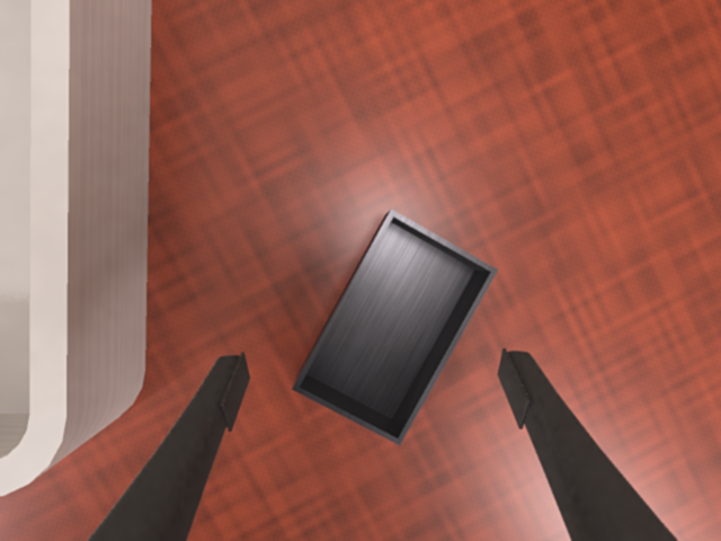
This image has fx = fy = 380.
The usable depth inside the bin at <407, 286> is 15 millimetres.
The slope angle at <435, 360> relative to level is 89 degrees.
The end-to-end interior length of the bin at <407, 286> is 63 millimetres.
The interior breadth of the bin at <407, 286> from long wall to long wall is 37 millimetres.
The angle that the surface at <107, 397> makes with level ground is 90 degrees.
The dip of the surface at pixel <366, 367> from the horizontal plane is 0 degrees.
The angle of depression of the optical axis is 86 degrees.
